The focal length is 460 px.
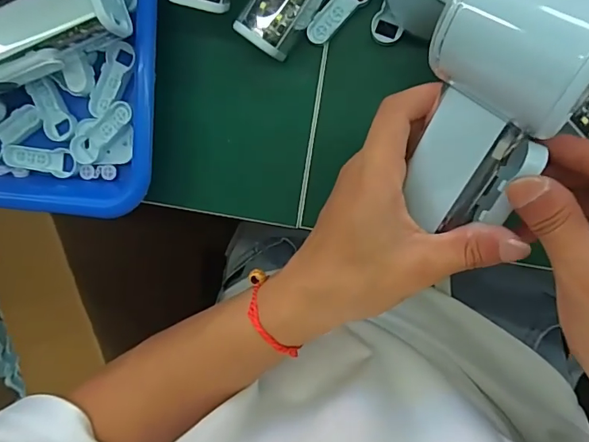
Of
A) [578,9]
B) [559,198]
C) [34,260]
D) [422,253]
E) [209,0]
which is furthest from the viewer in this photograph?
[34,260]

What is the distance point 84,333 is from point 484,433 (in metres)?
0.43

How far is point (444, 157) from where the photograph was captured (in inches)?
8.04

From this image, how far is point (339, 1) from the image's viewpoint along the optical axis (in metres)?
0.27

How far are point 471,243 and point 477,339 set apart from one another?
0.547 ft

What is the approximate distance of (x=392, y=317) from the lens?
323 millimetres

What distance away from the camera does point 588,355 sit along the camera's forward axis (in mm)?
185

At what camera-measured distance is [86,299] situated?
20.33 inches

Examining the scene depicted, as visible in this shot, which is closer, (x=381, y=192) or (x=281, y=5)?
(x=381, y=192)

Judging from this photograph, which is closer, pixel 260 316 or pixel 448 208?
pixel 448 208

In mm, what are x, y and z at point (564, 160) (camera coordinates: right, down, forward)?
(114, -25, 185)

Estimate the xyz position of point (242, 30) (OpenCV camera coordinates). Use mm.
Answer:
(-29, -106, 250)

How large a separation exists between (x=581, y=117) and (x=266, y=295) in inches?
7.54

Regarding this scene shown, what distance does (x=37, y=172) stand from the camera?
31.8cm

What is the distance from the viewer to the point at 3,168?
318 mm

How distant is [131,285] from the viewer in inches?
20.49

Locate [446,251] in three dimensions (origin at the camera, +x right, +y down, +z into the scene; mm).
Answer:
(70, 14, 206)

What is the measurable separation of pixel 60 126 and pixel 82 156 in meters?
0.03

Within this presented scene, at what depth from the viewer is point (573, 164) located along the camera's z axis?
18.3cm

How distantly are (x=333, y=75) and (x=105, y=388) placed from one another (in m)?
0.23

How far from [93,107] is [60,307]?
0.32 metres

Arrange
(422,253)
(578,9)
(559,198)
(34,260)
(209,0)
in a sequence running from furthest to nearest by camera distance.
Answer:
(34,260), (209,0), (422,253), (559,198), (578,9)

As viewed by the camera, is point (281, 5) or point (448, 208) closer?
point (448, 208)
